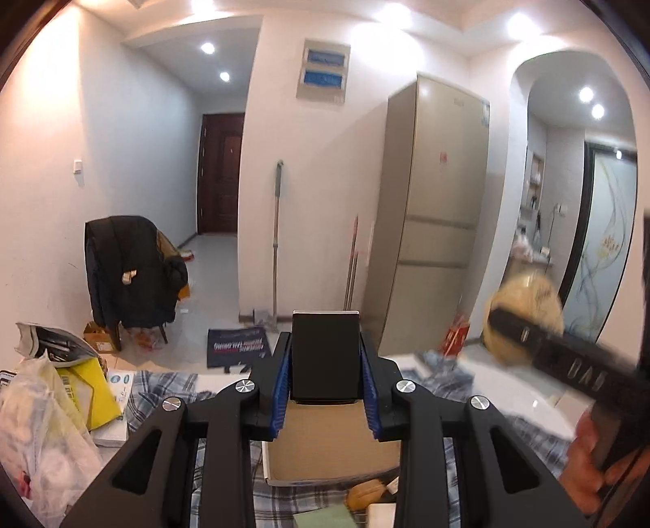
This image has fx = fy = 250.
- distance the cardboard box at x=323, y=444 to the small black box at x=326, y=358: 32.4 cm
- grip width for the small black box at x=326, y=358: 2.9 cm
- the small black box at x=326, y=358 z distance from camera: 9.9 cm
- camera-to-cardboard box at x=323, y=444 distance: 32.6 cm
